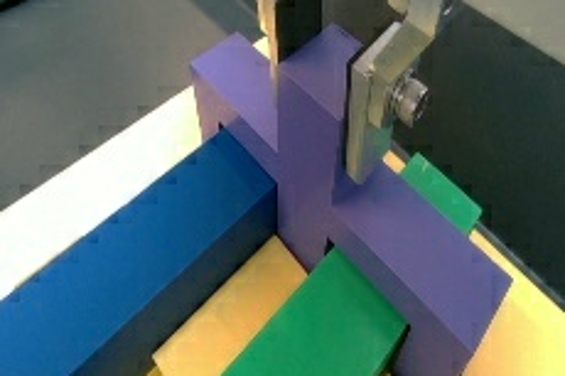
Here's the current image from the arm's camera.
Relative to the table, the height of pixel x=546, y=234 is 0.8 in.
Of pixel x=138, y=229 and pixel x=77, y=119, pixel x=138, y=229 is higher.
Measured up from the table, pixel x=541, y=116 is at 2.6 in.
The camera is 8.5 in above the table.
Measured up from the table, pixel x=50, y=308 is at 3.2 in.
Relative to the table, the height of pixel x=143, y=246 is 3.1 in.
